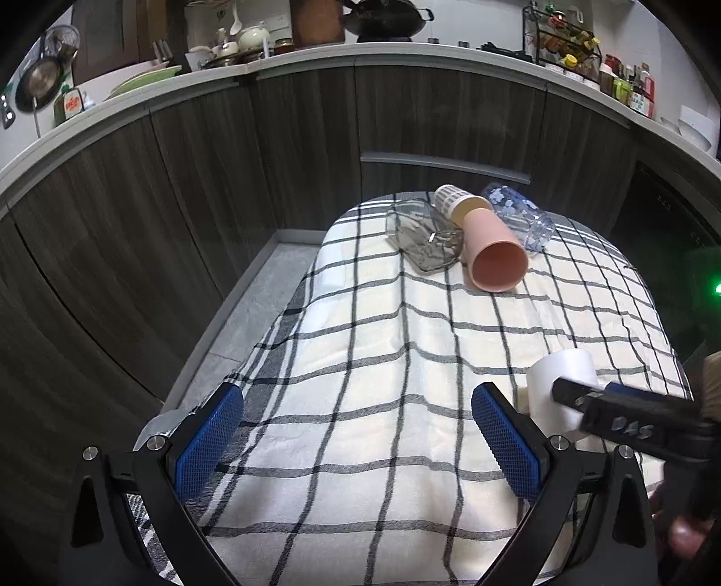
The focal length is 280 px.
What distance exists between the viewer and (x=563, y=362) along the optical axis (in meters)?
0.17

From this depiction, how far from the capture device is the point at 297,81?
0.67m

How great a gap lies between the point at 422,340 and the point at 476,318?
0.241ft

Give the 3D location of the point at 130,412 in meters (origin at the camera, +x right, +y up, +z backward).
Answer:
(-0.570, -0.268, -0.482)

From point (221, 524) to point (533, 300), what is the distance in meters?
0.39

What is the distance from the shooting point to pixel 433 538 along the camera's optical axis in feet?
0.46

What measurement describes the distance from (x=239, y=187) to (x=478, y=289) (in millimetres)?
859

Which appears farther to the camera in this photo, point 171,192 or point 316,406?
point 171,192

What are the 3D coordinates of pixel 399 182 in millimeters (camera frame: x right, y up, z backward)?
(147, 426, -886)

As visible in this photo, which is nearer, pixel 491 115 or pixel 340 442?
pixel 340 442

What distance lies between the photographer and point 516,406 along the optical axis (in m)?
0.21

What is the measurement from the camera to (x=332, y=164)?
894 mm

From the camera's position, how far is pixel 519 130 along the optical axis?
0.63 meters

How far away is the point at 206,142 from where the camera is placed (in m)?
0.61

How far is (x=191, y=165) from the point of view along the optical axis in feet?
1.94

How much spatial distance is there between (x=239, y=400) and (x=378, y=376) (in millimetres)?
160

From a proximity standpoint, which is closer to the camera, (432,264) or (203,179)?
(432,264)
